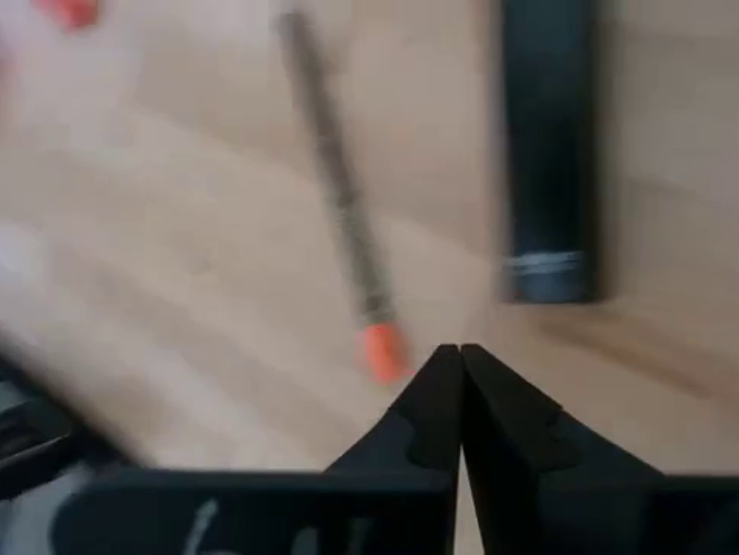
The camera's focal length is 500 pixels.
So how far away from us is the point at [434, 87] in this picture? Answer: 8.3in
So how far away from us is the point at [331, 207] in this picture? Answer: 9.5in
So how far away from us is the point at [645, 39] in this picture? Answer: 6.6in
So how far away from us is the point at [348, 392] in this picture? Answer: 9.5in
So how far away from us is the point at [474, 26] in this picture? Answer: 7.9in
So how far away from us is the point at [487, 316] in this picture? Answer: 8.0in
